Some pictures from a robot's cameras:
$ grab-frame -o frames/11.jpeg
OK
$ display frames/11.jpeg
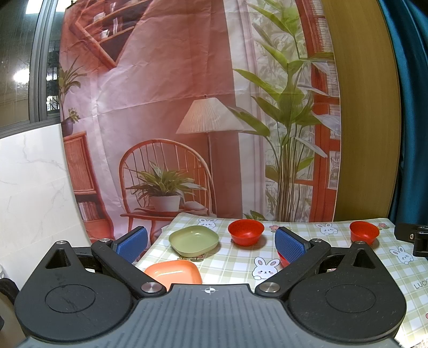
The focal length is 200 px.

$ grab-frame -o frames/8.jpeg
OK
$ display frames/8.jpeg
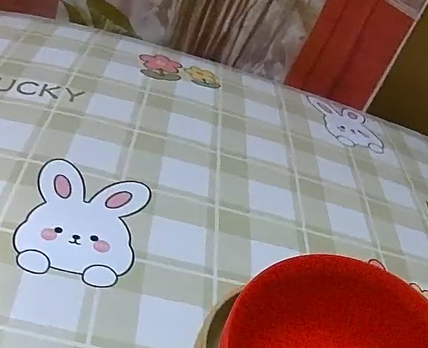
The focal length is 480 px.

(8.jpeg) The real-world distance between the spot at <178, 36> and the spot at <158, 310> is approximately 36.9 cm.
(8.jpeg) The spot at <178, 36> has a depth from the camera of 52.4 cm.
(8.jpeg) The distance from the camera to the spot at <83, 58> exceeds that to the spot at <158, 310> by 17.5 cm.
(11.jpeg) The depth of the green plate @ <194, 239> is 63.1 cm.
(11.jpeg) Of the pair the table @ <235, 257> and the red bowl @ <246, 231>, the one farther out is the red bowl.
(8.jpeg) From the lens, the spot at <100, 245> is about 25.0 cm away.
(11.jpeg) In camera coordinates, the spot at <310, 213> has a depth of 69.3 cm.
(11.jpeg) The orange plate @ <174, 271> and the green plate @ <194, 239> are 17.5 cm apart.
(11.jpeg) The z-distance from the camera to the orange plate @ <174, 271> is 46.5 cm.
